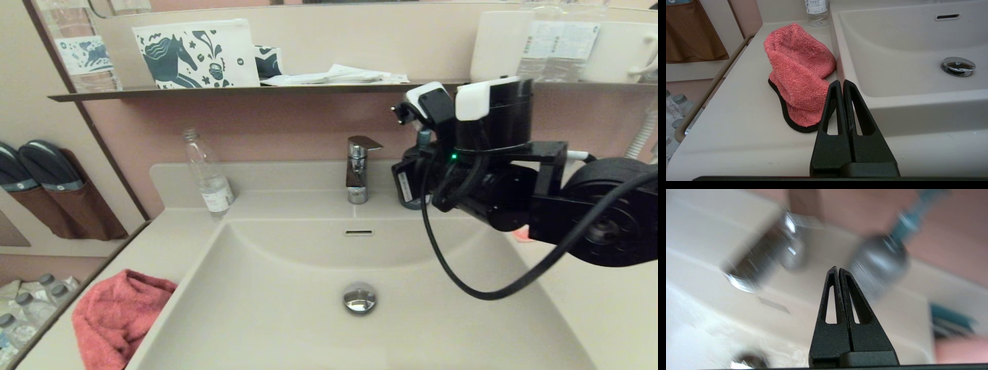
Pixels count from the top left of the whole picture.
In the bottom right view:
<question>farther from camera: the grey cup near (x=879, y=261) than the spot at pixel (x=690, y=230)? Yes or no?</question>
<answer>No</answer>
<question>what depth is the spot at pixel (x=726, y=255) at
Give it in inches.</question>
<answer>12.0 in</answer>
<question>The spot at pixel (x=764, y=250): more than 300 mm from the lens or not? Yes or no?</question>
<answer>No</answer>
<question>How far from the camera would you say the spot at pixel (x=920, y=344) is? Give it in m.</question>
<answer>0.286 m</answer>
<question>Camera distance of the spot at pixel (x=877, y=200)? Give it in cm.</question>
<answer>24.6 cm</answer>
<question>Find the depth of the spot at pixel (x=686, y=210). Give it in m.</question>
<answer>0.343 m</answer>
